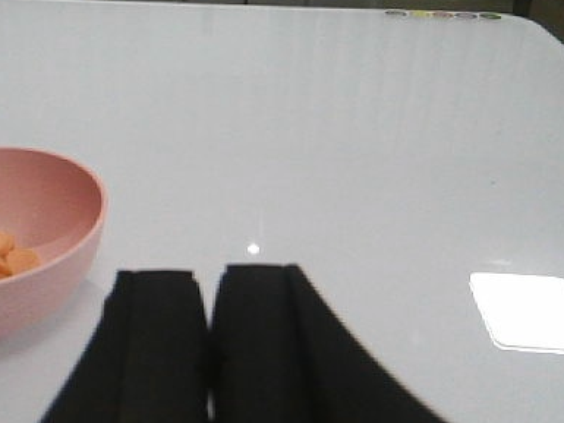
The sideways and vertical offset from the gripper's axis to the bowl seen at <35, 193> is 96 millimeters to the left and 115 millimeters down.
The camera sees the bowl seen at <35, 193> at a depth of 422 millimeters.
